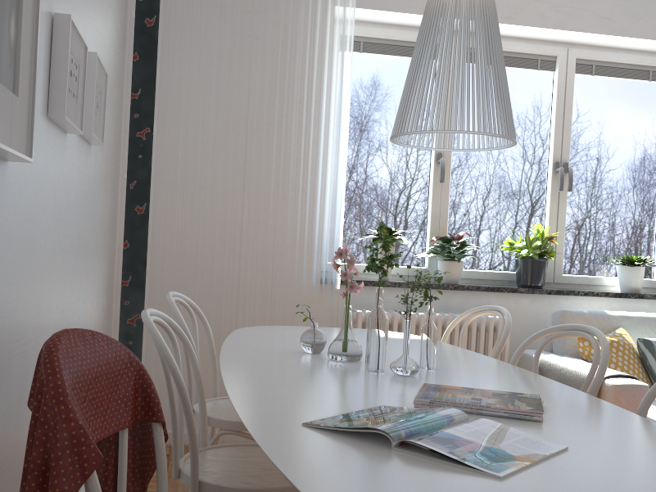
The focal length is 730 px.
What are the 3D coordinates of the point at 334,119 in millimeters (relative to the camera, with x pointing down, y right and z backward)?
(-689, 34, -3960)

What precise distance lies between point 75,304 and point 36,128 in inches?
35.9

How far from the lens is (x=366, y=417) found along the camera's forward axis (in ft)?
4.65

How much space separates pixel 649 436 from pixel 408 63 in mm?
3296

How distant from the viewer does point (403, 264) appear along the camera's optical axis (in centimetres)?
440

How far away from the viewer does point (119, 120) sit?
11.8 feet

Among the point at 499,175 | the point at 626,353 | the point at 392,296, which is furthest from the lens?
the point at 499,175

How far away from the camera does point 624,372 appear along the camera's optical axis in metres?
3.60

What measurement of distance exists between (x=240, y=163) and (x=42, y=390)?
274 cm

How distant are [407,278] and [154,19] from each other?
2049 mm

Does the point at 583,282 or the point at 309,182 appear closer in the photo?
the point at 309,182

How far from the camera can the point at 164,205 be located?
383cm

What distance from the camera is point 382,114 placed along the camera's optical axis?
14.3 feet

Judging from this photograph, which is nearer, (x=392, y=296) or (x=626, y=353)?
(x=626, y=353)

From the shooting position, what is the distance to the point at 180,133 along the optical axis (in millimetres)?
3841

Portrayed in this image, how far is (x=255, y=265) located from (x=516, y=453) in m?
2.79

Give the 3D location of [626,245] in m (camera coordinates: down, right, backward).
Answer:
(0.00, 1.89, -4.66)

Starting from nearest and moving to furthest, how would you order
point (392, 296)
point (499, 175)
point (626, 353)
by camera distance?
point (626, 353) → point (392, 296) → point (499, 175)

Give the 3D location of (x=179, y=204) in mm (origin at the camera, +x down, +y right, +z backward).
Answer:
(-220, -783, -3814)

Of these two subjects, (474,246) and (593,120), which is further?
(593,120)

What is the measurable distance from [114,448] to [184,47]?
2.77 metres

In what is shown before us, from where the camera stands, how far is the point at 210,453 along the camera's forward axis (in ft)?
6.63

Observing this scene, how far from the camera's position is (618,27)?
4.36 metres
